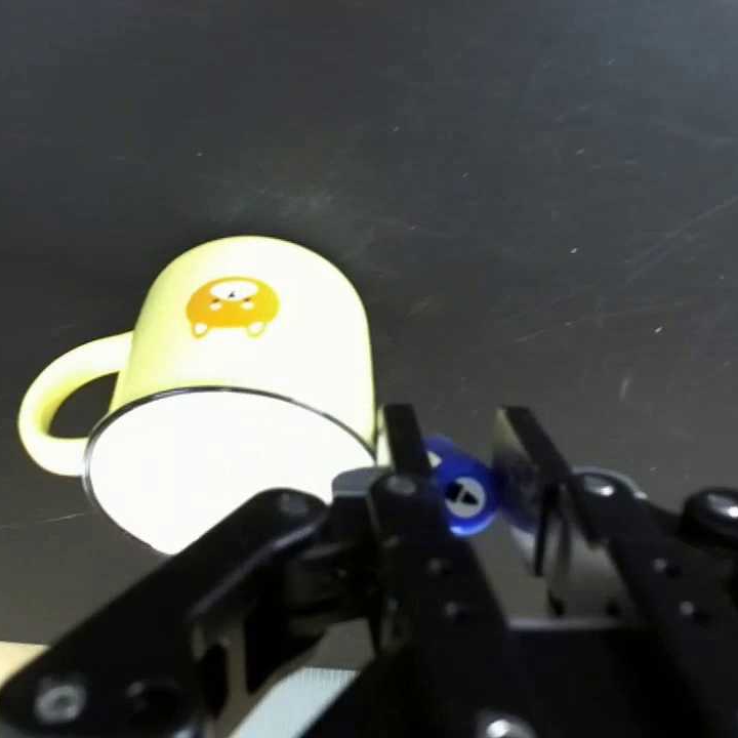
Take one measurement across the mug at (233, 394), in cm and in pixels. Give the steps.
True size ≈ 11.5 cm
Opposite edges: (99, 507), (355, 293)
Size in pixels = √((355 − 99)² + (507 − 293)²) = 334 px
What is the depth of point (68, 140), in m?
0.249
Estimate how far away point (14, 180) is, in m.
0.260
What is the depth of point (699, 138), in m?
0.243
